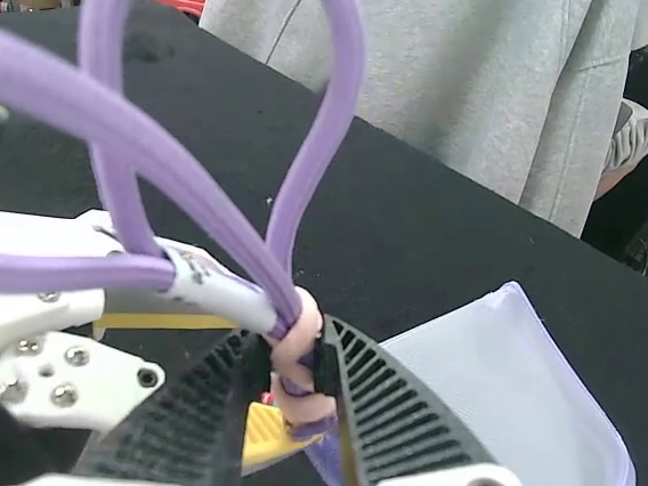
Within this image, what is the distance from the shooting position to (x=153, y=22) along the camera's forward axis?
601mm

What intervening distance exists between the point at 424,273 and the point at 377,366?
269 mm

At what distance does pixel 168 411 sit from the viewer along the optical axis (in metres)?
0.09

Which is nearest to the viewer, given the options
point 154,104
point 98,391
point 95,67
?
point 95,67

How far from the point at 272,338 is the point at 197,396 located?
0.074 feet

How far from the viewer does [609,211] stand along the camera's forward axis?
134.3 centimetres

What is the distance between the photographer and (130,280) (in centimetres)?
9.0

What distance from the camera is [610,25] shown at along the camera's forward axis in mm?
613

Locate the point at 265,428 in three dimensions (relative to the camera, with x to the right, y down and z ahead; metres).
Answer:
(-0.017, 0.054, 0.151)

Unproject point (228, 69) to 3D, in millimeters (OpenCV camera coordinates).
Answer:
(-100, -183, 546)

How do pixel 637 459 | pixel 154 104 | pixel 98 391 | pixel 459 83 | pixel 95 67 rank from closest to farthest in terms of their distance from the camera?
pixel 95 67
pixel 98 391
pixel 637 459
pixel 154 104
pixel 459 83

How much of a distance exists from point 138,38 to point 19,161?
0.25 metres

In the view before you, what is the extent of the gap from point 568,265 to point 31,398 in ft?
1.24

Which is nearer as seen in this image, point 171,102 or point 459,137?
point 171,102

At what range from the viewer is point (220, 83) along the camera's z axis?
52.1 centimetres

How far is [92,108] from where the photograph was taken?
0.07 m

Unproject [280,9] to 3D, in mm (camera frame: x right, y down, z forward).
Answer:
(-60, -317, 704)

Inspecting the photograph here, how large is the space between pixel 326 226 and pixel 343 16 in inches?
11.66

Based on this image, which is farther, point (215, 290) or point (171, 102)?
point (171, 102)

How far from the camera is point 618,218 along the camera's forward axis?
4.397 ft

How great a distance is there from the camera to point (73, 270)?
0.288 ft

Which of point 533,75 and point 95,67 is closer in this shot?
point 95,67

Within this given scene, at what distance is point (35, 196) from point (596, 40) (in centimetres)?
63.2
